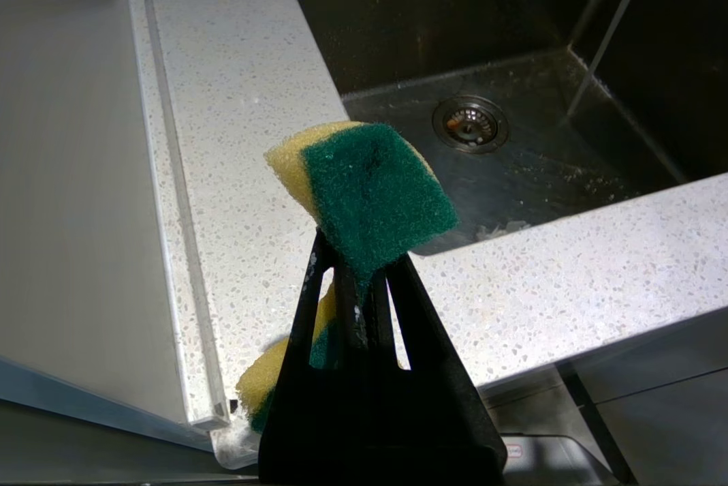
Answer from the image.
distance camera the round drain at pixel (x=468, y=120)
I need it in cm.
70.3 centimeters
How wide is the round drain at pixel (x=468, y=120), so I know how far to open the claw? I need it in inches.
4.7 inches
